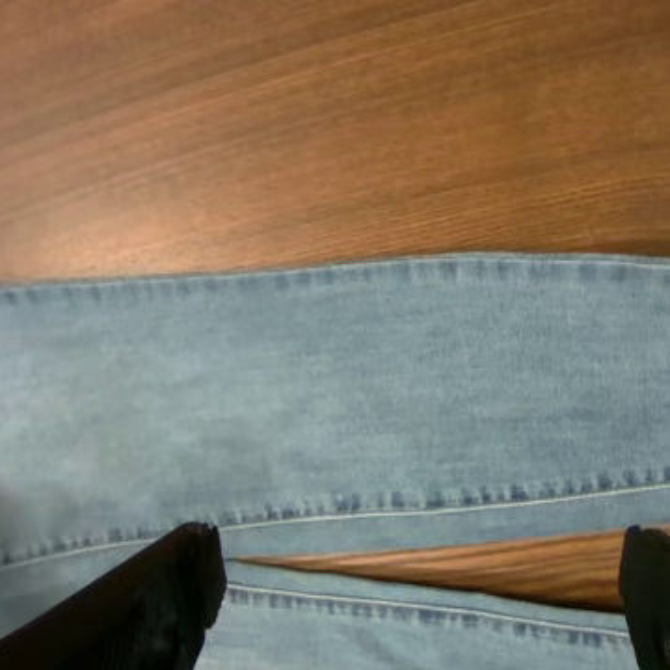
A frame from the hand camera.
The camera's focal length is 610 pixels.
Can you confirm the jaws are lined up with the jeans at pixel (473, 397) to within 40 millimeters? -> no
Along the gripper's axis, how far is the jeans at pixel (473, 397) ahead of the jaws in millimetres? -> Approx. 214 millimeters.
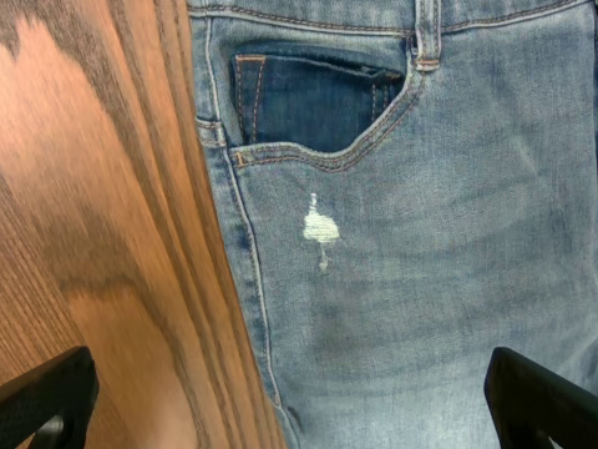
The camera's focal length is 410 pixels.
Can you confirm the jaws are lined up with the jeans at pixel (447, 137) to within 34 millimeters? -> no
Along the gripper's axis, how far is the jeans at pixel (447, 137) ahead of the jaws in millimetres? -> Approx. 142 millimeters.
